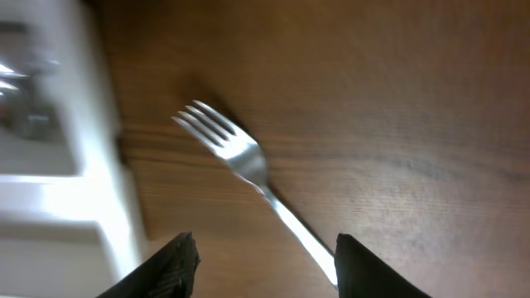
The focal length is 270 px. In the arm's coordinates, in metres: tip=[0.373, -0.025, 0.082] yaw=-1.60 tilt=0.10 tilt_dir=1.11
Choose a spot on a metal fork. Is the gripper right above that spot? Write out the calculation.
Metal fork: at (225, 139)
Where the gripper would land: (275, 150)
Error right in the image ≈ -0.032 m
Error up in the image ≈ 0.008 m
Image right, in the arm's axes = (cos(yaw), sin(yaw)) = (cos(-1.60), sin(-1.60)) = (-0.029, -1.000)
Image up, in the arm's axes = (-sin(yaw), cos(yaw)) = (1.000, -0.029)
Move = error right · image right + error up · image up = -0.032 · (-0.029, -1.000) + 0.008 · (1.000, -0.029) = (0.009, 0.032) m
Goal = tip + move = (0.373, -0.025) + (0.009, 0.032) = (0.382, 0.007) m
Length of the move = √(0.009² + 0.032²) = 0.033 m
Lined up (within 0.02 m)? 0.033 ≥ 0.02, so no
